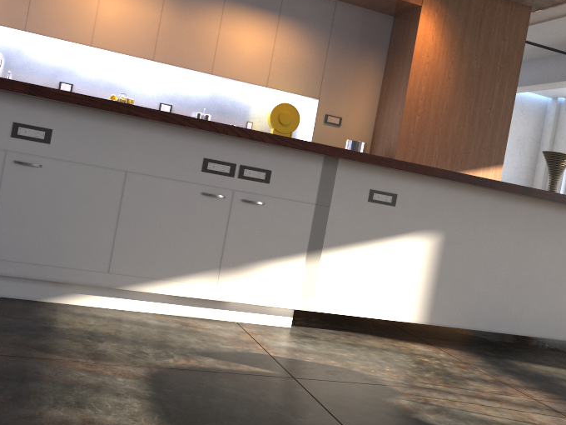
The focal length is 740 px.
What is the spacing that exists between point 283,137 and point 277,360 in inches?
43.2

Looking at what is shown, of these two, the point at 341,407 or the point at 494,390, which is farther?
the point at 494,390

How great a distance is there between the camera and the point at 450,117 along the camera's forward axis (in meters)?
6.32

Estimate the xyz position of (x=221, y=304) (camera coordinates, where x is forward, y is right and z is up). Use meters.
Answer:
(3.76, -0.30, -0.46)

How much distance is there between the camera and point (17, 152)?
3378 millimetres

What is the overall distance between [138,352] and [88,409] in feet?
2.39

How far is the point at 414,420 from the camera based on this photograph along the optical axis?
254 cm

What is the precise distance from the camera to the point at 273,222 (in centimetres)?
374

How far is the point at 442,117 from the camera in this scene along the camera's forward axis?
6290 millimetres

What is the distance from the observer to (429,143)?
20.6ft

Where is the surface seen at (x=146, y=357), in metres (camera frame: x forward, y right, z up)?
(2.81, -0.51, -0.54)

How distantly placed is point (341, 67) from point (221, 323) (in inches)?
139

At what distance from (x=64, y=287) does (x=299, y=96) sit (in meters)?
3.52

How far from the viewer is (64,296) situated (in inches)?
139

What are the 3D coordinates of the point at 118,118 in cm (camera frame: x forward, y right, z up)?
(348, -76, 43)

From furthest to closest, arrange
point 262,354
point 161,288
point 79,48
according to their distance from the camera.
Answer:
point 79,48 → point 161,288 → point 262,354

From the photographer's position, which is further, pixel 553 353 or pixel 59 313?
pixel 553 353

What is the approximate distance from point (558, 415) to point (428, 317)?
1.19m

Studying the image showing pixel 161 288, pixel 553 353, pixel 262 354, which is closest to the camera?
pixel 262 354

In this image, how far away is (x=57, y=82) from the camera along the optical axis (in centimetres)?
614

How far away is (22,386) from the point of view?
89.0 inches

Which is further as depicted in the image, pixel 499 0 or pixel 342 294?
pixel 499 0

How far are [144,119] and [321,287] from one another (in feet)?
4.04
